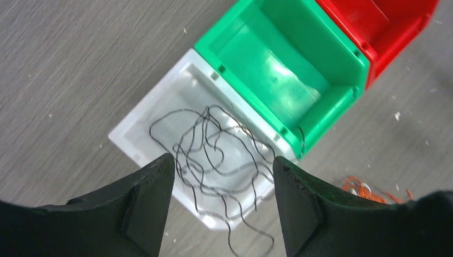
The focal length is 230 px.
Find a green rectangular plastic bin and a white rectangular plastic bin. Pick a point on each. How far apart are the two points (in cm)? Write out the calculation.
Green rectangular plastic bin: pixel (275, 46), depth ~ 30.5 cm
White rectangular plastic bin: pixel (225, 160), depth ~ 31.4 cm
Difference across the image ~ 16.5 cm
Depth difference = 31.4 - 30.5 = 0.9 cm
Distance = sqrt(difference across the image**2 + depth difference**2) = sqrt(16.5**2 + 0.9**2) = 16.5 cm
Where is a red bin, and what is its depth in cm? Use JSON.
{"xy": [381, 23], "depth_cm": 31.5}
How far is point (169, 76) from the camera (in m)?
0.226
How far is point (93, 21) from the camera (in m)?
0.285
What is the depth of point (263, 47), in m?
0.304
